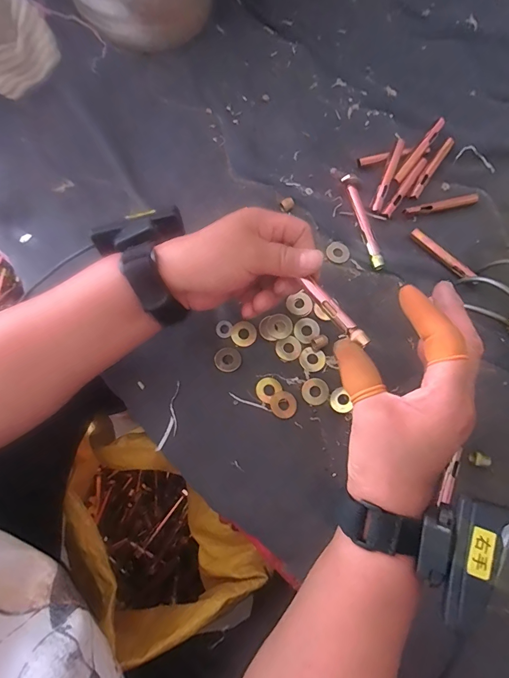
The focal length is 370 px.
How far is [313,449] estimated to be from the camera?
0.327 meters

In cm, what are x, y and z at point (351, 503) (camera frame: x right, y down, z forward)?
(6.1, 10.3, 23.0)

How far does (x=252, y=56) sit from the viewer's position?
448 mm

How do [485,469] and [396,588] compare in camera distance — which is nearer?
[396,588]

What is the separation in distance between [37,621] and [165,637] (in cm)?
17.8

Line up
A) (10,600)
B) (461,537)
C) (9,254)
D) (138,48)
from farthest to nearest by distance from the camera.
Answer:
(138,48) → (9,254) → (10,600) → (461,537)

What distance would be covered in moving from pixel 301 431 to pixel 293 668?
16.0 centimetres

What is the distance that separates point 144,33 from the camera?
42.0 centimetres

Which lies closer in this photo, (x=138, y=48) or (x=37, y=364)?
(x=37, y=364)

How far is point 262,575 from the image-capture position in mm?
417

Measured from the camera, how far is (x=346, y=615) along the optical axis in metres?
0.217

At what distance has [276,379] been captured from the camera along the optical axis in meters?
0.344

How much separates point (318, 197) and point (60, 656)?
43.0cm

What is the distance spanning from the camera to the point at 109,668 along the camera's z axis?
0.838 ft

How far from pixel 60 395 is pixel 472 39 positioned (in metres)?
0.615

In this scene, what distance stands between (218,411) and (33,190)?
0.301 metres

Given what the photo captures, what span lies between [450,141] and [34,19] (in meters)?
0.455

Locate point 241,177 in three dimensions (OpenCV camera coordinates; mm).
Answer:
(-15, -180, 409)

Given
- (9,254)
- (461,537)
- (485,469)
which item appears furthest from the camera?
(9,254)

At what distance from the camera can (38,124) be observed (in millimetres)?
388

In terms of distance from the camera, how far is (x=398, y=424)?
8.66 inches

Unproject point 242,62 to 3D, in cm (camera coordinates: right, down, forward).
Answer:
(-1.4, -33.2, 44.4)

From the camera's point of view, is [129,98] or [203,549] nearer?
[129,98]
